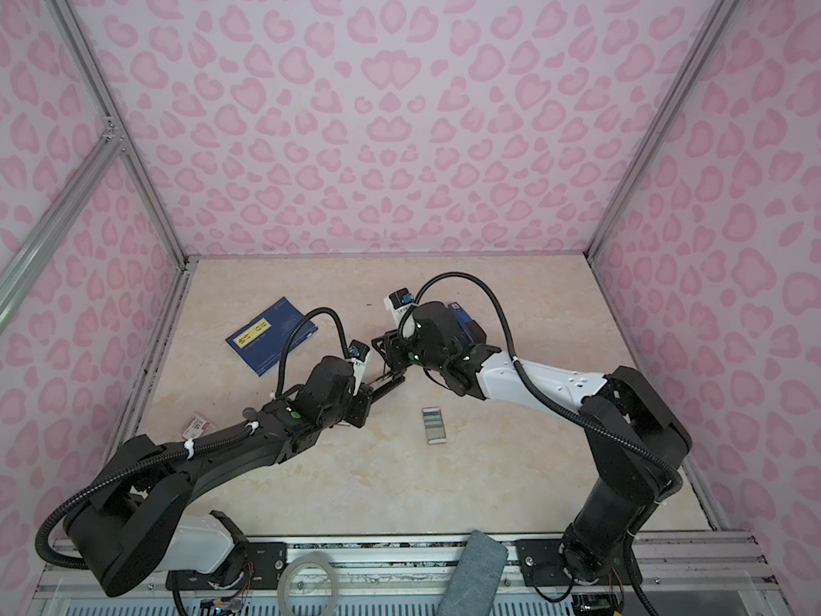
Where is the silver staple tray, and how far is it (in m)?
(433, 421), 0.915 m
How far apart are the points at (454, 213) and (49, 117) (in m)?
0.901
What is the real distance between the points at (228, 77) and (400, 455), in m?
0.851
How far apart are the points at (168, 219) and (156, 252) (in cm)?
9.3
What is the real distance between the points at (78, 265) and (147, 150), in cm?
31.9
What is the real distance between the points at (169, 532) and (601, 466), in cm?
48.3
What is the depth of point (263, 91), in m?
0.913
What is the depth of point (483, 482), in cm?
84.7
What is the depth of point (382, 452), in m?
0.880
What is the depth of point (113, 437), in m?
0.944
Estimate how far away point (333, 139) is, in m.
0.998
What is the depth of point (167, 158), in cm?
102.1
